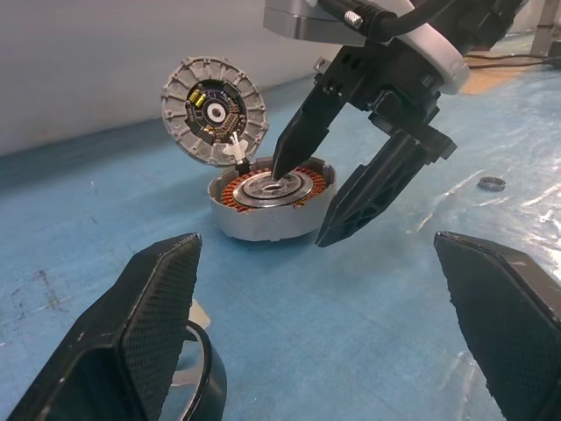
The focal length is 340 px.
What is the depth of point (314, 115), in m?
0.224
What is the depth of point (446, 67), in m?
0.158
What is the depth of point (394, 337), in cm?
17.3
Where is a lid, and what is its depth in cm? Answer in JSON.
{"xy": [213, 107], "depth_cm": 27.0}
